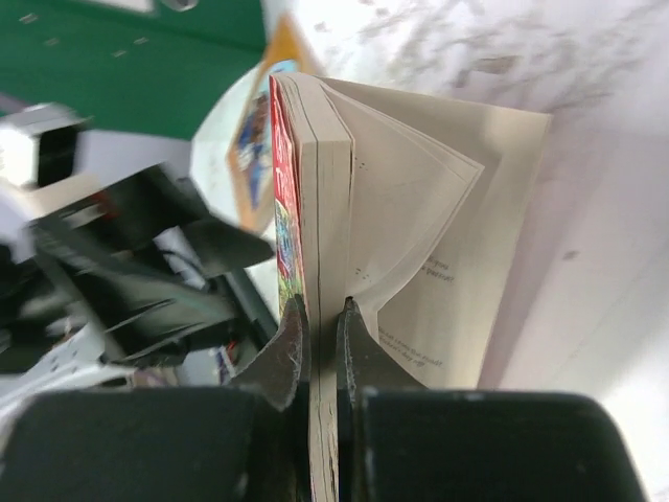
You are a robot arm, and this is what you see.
<question>What distance separates the point at (377,273) from the point at (96,169), in inches?</question>
<answer>25.1 inches</answer>
<question>Say whether the point at (390,100) sits closer to the lens than the point at (199,129) does.</question>
<answer>Yes</answer>
<question>Please report the distance between the lens and the point at (377,273). (in inches)</question>
<answer>6.0 inches</answer>
<question>Work out how far the point at (384,31) is from the point at (199,129). (in inches)</question>
<answer>16.0 inches</answer>
<question>Is the point at (96,169) less than 10 inches away from where the picture was taken?</question>
<answer>No</answer>
